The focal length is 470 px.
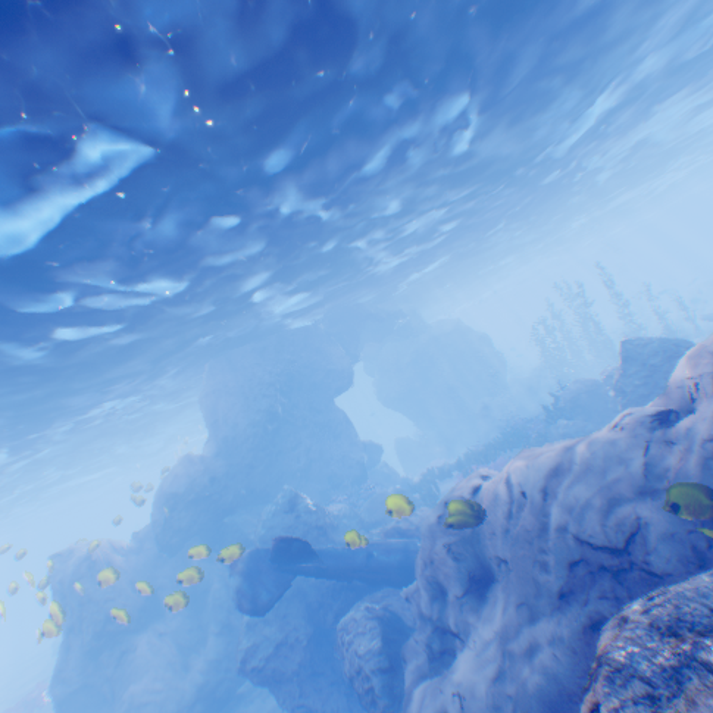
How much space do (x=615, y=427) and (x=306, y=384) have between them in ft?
68.4

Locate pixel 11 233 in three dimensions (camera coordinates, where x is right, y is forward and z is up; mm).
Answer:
(-6857, 8927, 2436)

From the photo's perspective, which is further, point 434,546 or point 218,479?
point 218,479

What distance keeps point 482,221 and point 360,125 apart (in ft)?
53.1

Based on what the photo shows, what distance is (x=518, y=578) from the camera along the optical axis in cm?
794

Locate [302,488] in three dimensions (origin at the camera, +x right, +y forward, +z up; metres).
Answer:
(-2.91, 24.36, -6.98)

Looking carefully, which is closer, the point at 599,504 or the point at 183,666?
the point at 599,504

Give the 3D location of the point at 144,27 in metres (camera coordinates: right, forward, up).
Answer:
(-3.03, 6.62, 4.68)

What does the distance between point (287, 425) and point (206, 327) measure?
795 centimetres

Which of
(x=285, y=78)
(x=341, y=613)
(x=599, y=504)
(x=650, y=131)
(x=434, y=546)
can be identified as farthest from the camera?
(x=650, y=131)

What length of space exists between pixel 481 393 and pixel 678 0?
1124 inches

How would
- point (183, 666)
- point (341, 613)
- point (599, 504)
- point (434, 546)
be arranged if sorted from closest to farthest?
1. point (599, 504)
2. point (434, 546)
3. point (341, 613)
4. point (183, 666)

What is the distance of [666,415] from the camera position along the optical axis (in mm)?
8025

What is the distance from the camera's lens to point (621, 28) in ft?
45.5

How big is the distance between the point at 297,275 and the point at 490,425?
23259mm

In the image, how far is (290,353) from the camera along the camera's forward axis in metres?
27.0

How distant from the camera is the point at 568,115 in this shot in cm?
1801

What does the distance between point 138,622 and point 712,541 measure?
1982cm

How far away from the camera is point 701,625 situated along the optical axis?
4267mm

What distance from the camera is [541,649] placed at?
724 cm

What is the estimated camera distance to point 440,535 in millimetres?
9810

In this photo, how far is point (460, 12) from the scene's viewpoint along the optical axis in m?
9.81

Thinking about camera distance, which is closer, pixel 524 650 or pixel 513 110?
pixel 524 650
